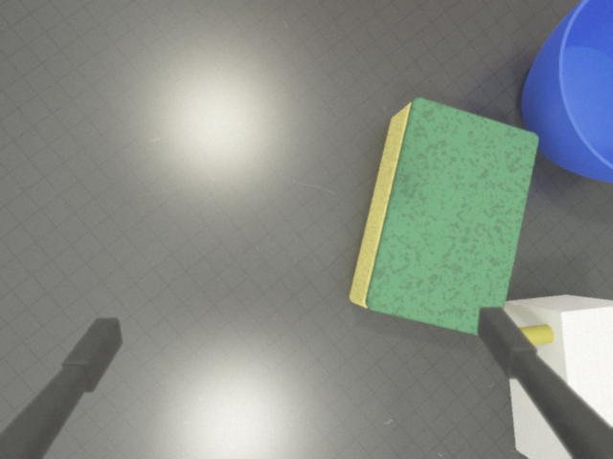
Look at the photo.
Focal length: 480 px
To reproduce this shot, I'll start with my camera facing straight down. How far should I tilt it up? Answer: 10 degrees
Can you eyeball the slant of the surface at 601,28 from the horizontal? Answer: 69 degrees
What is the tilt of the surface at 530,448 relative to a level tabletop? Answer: 90 degrees
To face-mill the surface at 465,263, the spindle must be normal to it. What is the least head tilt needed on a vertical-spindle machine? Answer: 0 degrees
